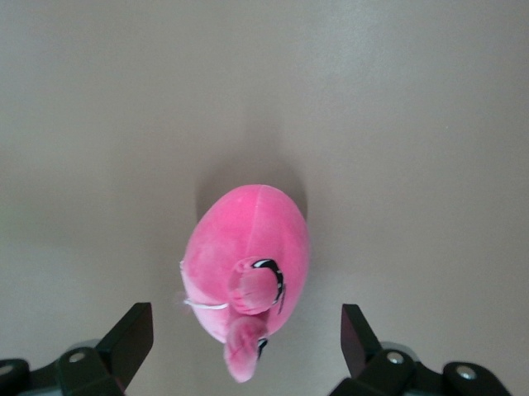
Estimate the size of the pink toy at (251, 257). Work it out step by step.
True size ≈ 17.7 cm
Endpoints: (206, 329), (289, 198)
Size in the image = √((289 − 206)² + (329 − 198)²) = 155 px
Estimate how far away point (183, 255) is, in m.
0.484
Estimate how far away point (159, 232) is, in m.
0.482
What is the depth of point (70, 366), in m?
0.102
